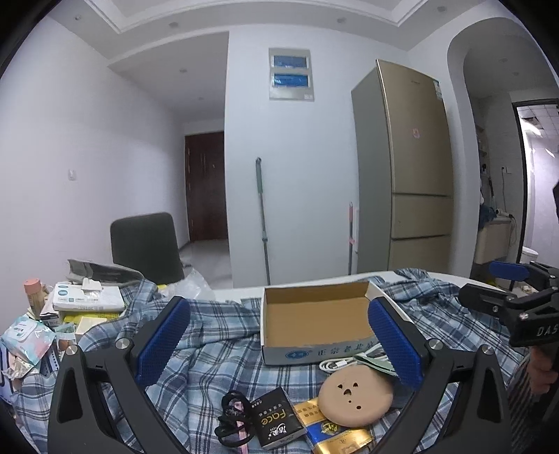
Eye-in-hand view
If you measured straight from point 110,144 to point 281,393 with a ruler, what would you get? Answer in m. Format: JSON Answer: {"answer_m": 2.364}
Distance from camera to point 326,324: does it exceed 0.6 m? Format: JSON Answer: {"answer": false}
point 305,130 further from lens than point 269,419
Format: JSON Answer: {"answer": true}
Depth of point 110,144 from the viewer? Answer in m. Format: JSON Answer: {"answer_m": 1.482}
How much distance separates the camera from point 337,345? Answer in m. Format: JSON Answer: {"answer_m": 0.262}
